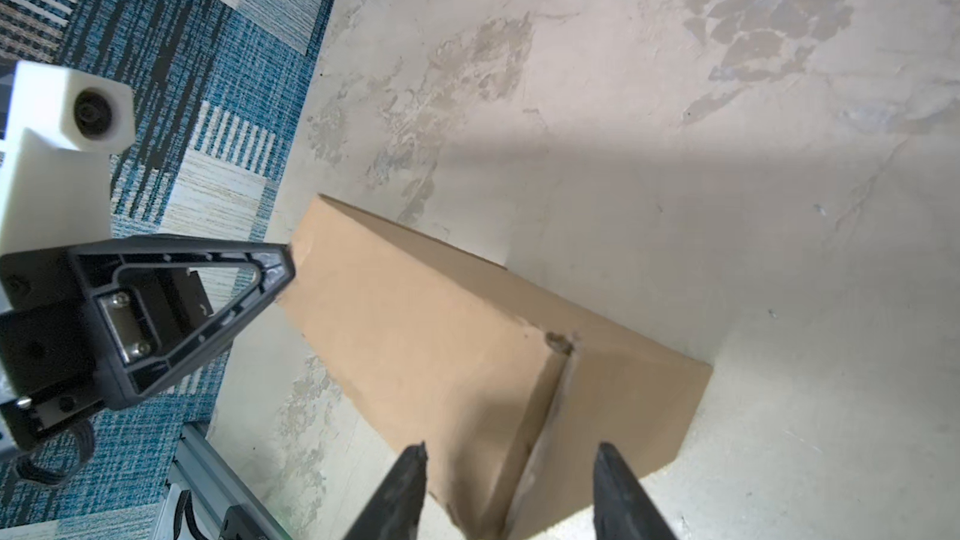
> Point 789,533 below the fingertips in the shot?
Yes.
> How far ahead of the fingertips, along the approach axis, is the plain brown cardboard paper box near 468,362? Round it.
2 cm along the approach axis.
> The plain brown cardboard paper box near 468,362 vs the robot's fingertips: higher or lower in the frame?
In the frame, the plain brown cardboard paper box near 468,362 appears higher than the robot's fingertips.
